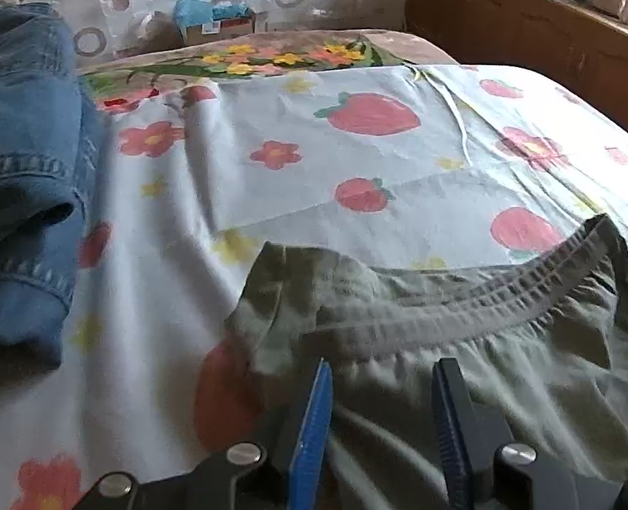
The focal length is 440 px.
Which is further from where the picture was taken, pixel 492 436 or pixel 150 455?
pixel 150 455

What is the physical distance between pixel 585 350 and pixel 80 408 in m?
0.217

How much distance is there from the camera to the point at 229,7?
1.660 m

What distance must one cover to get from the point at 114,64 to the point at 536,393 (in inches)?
53.93

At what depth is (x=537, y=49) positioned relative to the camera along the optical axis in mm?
1327

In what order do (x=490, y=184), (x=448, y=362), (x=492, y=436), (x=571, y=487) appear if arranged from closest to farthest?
(x=571, y=487) → (x=492, y=436) → (x=448, y=362) → (x=490, y=184)

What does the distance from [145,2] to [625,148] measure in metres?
1.900

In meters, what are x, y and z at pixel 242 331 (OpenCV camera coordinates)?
(-0.028, 0.029, 0.163)

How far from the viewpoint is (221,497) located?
65 mm

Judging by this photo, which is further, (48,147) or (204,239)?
(204,239)

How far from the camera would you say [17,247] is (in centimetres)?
15.7

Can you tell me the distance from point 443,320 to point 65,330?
0.563 ft

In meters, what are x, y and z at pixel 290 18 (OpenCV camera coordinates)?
(-0.145, -1.102, 1.823)

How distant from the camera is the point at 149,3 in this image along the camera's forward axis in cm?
157.0

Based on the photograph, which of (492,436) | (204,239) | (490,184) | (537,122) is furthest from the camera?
(537,122)

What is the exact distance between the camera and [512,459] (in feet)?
0.220

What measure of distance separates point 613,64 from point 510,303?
1.382m

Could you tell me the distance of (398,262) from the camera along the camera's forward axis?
216 millimetres

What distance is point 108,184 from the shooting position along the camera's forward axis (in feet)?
0.838

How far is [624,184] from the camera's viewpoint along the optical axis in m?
0.282

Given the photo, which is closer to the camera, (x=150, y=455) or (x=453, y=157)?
(x=150, y=455)

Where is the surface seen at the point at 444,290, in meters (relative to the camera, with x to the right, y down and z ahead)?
(0.056, 0.015, 0.180)

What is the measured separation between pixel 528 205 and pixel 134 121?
301mm
